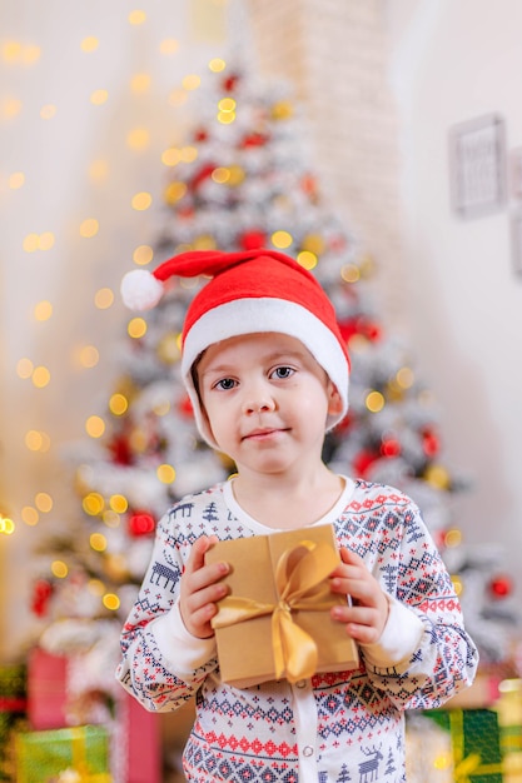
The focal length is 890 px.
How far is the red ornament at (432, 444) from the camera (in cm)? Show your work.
Edges: (428, 428), (433, 456)
Real span ≈ 8.7 cm
Span in pixels = √((433 − 428)² + (456 − 428)²) = 28 px
Depth = focal length × real span ÷ span in pixels = 890 × 8.7 ÷ 28 = 276.5 cm
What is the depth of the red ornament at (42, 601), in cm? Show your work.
Edges: (46, 579), (35, 615)
Real span ≈ 10.8 cm
Span in pixels = √((46 − 35)² + (615 − 579)²) = 38 px
Depth = focal length × real span ÷ span in pixels = 890 × 10.8 ÷ 38 = 252.9 cm
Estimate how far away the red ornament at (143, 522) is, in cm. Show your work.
Edges: (127, 524), (156, 524)
Real span ≈ 7.4 cm
Span in pixels = 156 − 127 = 29 px
Depth = focal length × real span ÷ span in pixels = 890 × 7.4 ÷ 29 = 227.1 cm
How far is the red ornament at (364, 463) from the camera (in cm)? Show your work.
Edges: (376, 451), (357, 476)
Real span ≈ 9.3 cm
Span in pixels = √((376 − 357)² + (476 − 451)²) = 31 px
Depth = focal length × real span ÷ span in pixels = 890 × 9.3 ÷ 31 = 267.0 cm
